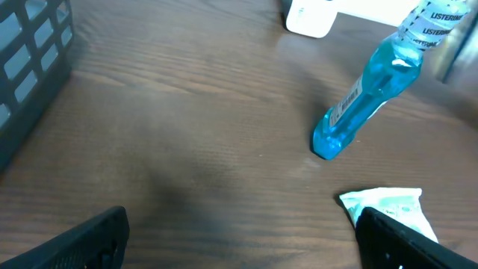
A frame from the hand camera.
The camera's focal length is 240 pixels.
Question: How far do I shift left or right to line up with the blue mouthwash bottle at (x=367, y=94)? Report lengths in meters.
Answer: Right by 0.112 meters

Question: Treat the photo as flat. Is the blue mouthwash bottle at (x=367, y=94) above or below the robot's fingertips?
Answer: Above

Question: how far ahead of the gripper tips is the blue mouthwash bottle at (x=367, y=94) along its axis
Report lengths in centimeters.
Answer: 13.6 centimeters

